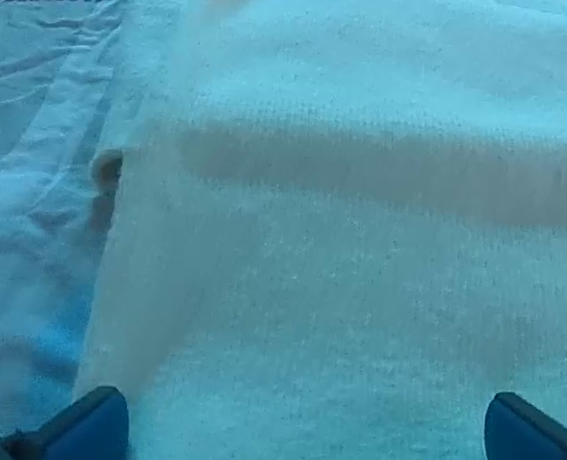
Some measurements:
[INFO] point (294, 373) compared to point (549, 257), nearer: point (294, 373)
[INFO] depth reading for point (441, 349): 0.176 m
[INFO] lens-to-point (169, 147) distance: 0.201 m
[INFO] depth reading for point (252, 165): 0.201 m
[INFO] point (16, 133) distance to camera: 0.229 m
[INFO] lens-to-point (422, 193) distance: 0.201 m
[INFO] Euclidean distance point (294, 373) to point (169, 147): 0.080 m
